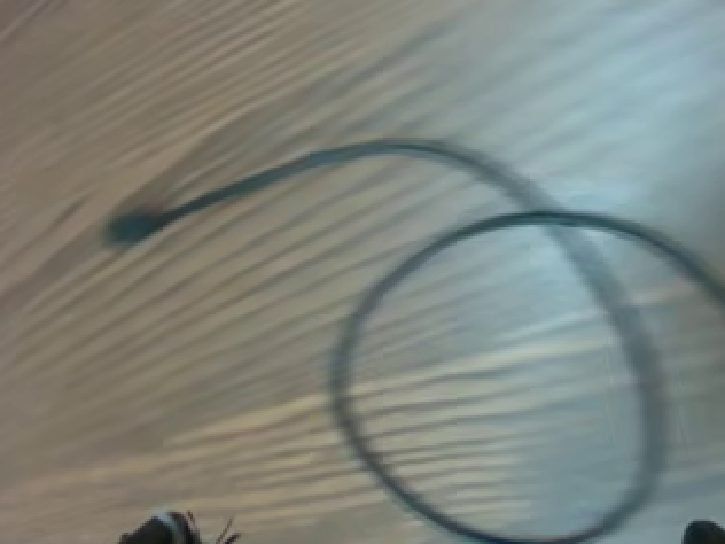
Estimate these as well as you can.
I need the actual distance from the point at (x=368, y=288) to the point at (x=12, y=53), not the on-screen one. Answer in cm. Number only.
20.5
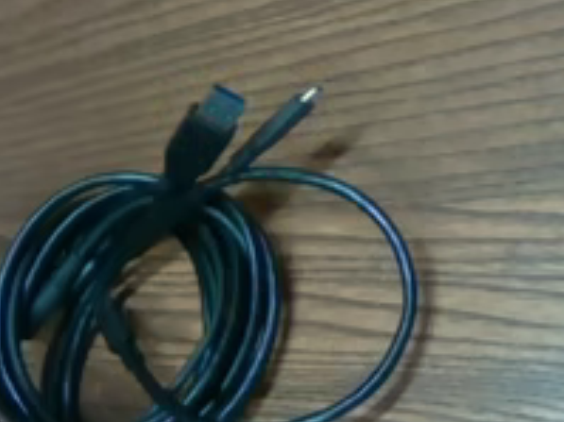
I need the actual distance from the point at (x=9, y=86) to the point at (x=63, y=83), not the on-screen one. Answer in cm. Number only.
3.2
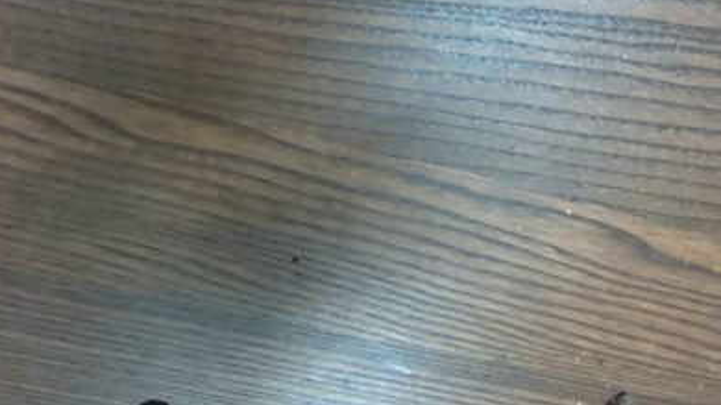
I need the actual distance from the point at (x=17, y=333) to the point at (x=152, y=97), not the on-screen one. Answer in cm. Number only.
10.6
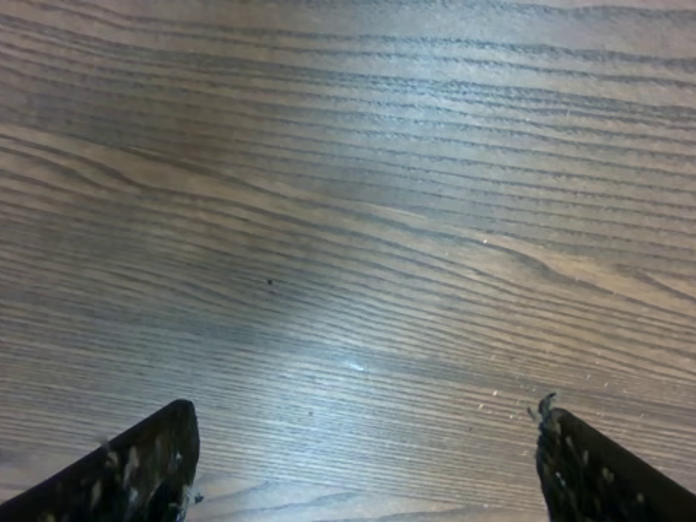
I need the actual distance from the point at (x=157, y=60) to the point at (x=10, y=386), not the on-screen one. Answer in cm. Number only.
16.9
